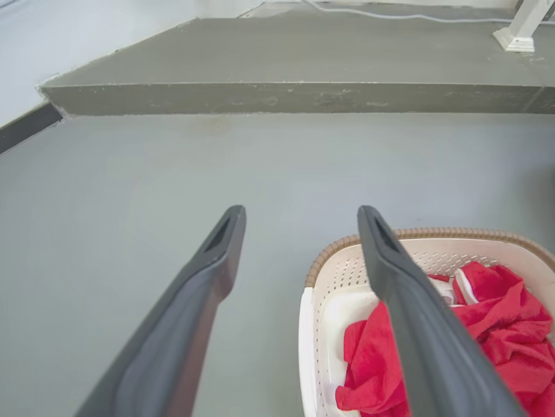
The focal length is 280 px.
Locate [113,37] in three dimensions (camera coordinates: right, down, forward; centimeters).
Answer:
(-34.2, -35.4, 57.8)

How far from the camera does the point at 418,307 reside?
65mm

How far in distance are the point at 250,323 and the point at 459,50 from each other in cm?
69.3

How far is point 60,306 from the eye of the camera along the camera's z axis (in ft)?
1.382

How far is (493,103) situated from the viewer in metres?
0.558

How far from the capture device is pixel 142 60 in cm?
58.2

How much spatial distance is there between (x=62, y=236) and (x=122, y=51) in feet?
1.321

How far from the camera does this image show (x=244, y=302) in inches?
16.34

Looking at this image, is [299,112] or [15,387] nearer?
[15,387]

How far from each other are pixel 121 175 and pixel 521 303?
24.74 inches

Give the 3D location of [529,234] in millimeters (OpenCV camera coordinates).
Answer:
(413, 44, 434)

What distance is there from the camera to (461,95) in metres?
0.543

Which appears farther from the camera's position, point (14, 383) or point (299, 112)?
point (299, 112)

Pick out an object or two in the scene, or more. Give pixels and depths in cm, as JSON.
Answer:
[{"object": "low concrete step", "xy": [315, 96], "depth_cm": 55.9}, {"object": "basket", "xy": [339, 271], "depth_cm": 35.4}]

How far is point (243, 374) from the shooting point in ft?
1.222

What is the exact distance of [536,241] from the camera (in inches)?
16.84

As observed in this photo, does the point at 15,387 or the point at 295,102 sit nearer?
the point at 15,387

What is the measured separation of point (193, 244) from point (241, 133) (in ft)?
0.801
